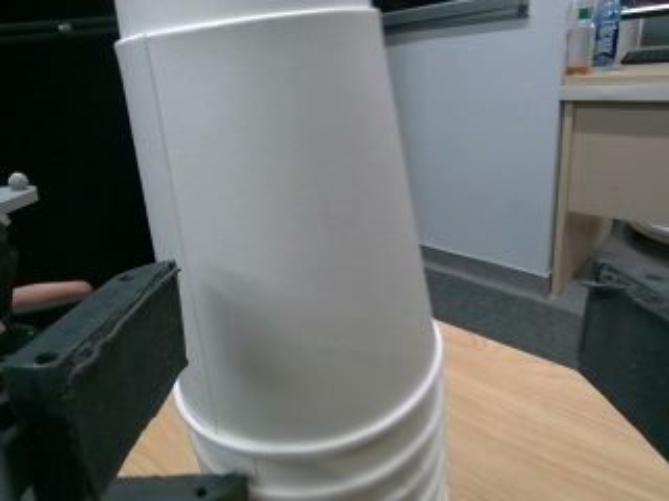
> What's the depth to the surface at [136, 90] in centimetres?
10.8 centimeters.
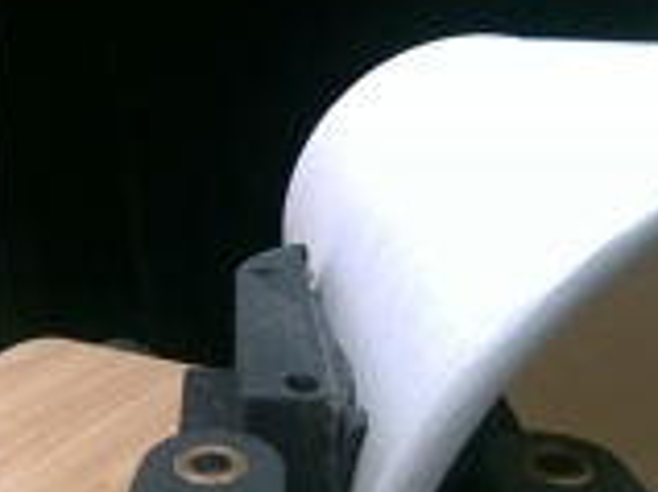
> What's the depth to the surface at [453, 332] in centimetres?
7.3 centimeters.
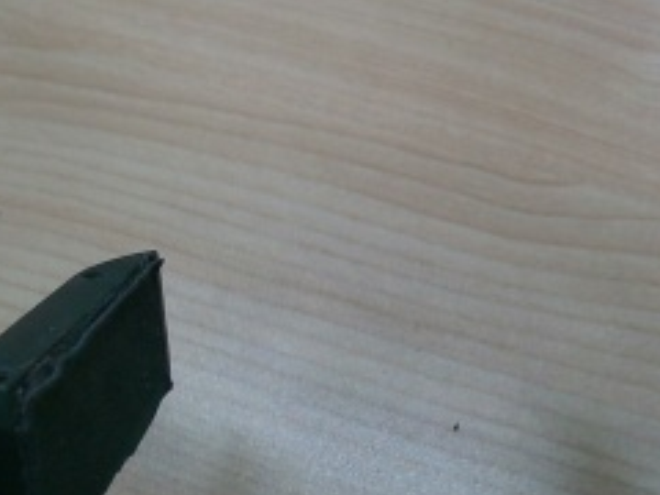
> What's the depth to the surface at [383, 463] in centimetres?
11.7 centimeters.
